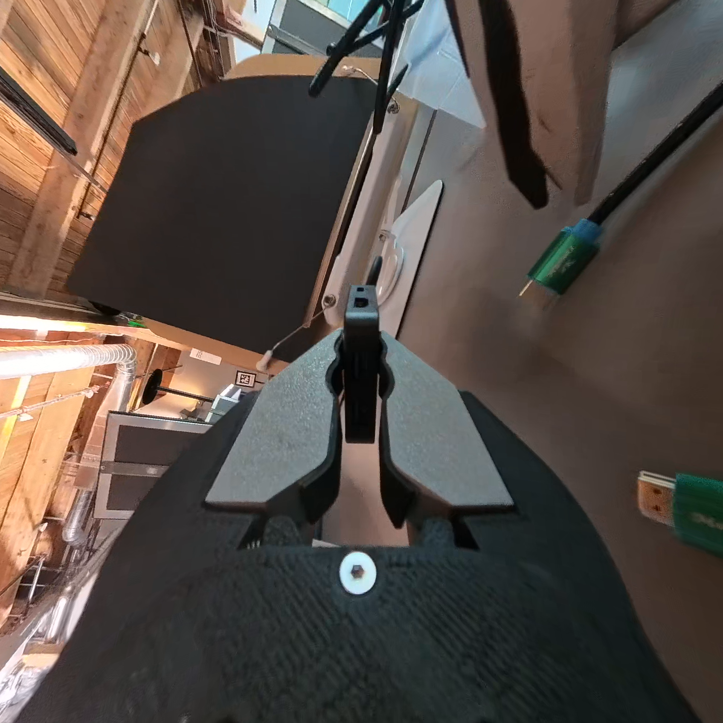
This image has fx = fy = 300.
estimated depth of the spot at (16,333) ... 3001 millimeters
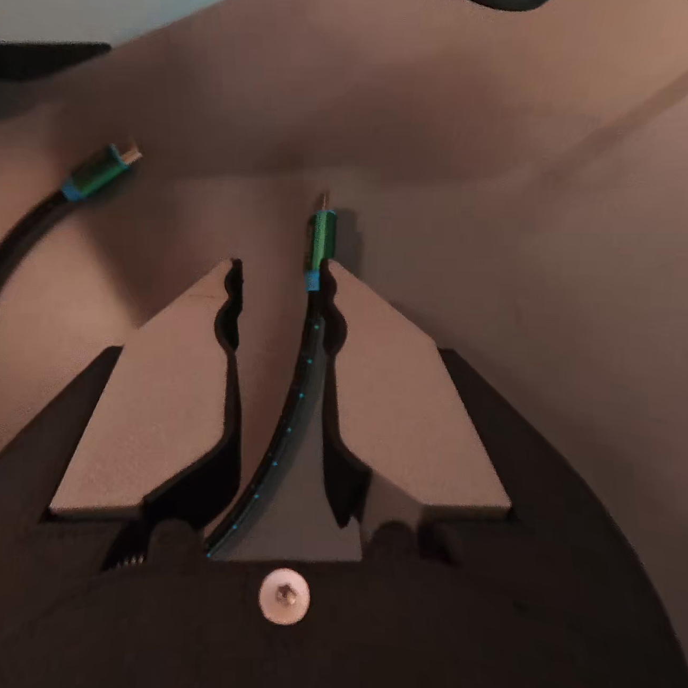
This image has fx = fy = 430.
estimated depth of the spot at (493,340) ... 184 millimeters
